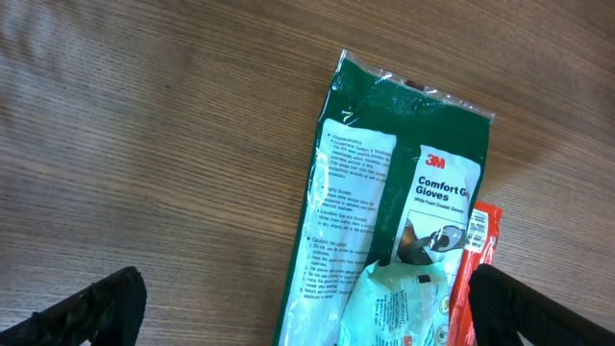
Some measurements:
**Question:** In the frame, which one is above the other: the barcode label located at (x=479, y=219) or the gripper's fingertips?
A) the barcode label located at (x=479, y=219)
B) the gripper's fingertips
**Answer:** A

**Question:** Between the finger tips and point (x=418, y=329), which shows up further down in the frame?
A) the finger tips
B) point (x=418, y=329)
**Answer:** B

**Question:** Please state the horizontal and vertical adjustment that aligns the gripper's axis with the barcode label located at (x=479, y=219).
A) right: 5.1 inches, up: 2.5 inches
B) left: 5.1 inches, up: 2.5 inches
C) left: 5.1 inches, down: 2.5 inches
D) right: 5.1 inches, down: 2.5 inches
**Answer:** D

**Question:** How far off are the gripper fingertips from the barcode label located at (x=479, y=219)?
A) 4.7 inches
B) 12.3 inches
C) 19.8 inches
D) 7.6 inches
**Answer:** D

